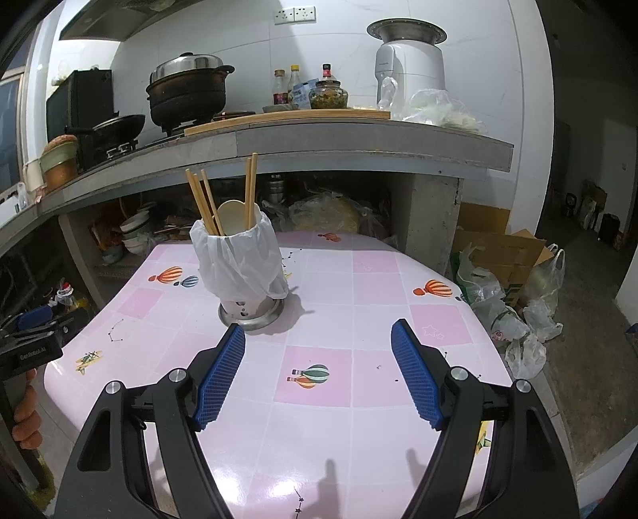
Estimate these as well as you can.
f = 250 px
Give a pixel on any chopsticks, and its distance along the optical axis in inches. It may not be in the frame, in which case answer "missing".
<203, 202>, 13 in
